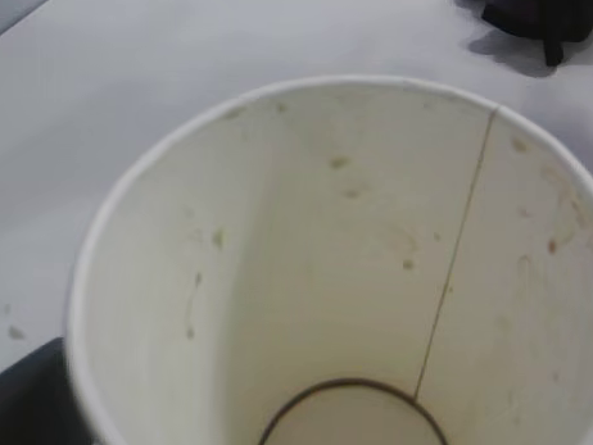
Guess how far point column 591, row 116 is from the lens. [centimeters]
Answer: About 27.9 centimeters from the camera.
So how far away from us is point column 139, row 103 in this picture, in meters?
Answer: Somewhere near 0.309 meters.
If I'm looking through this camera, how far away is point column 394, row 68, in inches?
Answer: Depth: 12.0 inches.
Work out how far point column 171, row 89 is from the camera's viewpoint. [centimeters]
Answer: Depth: 31.2 centimeters.
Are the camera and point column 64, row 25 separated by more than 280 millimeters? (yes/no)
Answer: yes
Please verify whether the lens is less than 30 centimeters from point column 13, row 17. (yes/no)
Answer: no
